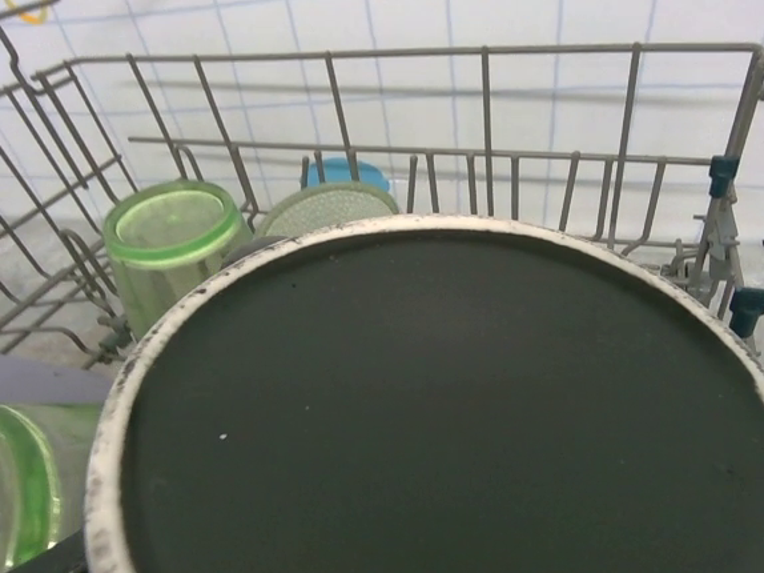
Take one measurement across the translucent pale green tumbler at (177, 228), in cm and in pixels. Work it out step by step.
Physical size ≈ 6.8 cm
Endpoints: (116, 282), (222, 189)
Size in pixels = √((222 − 116)² + (282 − 189)²) = 141 px
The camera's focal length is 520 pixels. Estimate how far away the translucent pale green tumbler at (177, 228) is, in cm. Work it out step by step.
Distance = focal length × physical size / size in pixels = 520 × 6.8 / 141 = 25.1 cm
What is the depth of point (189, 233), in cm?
25.0
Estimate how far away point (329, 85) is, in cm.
43.2
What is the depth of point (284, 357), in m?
0.103
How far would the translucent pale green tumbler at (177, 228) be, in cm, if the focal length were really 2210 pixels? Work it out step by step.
Distance = focal length × physical size / size in pixels = 2210 × 6.8 / 141 = 106.6 cm
